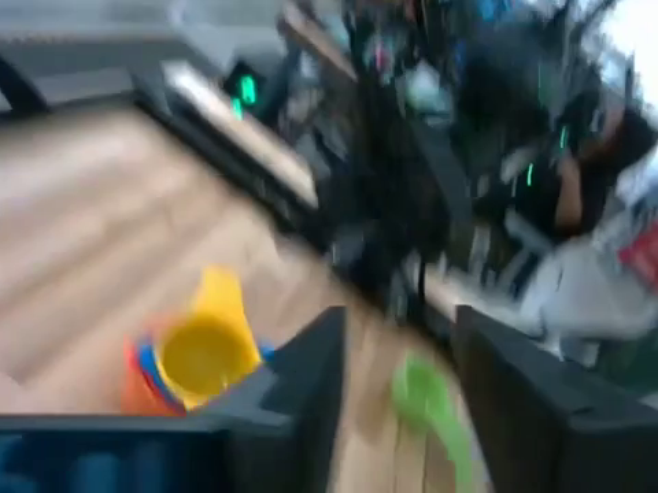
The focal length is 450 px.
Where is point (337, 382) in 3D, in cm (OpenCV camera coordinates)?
(0.2, 2.8, 9.0)

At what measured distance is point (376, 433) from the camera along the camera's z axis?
43.3 cm

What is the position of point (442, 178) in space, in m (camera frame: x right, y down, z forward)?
(0.068, -0.041, 0.263)

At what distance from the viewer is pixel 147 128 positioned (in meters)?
0.553

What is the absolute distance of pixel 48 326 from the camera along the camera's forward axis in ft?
1.055

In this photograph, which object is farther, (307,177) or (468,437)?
(307,177)

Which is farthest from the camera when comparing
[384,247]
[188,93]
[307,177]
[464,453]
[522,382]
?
[307,177]

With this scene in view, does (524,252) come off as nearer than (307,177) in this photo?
No

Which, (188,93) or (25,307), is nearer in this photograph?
(25,307)

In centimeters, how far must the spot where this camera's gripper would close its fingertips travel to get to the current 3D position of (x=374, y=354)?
42.4

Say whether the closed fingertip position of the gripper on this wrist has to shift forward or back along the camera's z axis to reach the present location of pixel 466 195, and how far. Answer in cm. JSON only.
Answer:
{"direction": "forward", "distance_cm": 15.8}

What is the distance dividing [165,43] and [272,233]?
9.105 ft

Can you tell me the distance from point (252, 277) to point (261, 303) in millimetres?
34

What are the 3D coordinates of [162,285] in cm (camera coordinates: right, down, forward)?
(-14.6, 3.5, 40.4)

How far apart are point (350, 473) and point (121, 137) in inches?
16.67

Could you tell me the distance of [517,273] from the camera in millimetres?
1907

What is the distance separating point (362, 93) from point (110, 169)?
0.952 ft

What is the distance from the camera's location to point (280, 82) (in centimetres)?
161.5

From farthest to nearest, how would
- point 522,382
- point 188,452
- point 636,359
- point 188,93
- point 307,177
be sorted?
point 307,177, point 188,93, point 636,359, point 522,382, point 188,452

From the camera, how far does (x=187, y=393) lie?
286 mm

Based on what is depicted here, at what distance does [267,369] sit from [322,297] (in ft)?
1.515

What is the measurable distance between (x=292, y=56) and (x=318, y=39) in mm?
114

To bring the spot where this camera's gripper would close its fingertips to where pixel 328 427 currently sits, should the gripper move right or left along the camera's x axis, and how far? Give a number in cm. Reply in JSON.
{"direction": "left", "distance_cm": 1.9}

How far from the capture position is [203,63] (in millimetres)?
2971

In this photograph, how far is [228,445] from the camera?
3.6cm

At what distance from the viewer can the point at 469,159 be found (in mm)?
343

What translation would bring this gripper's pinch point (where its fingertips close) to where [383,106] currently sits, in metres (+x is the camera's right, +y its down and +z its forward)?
(0.019, -0.118, 0.199)
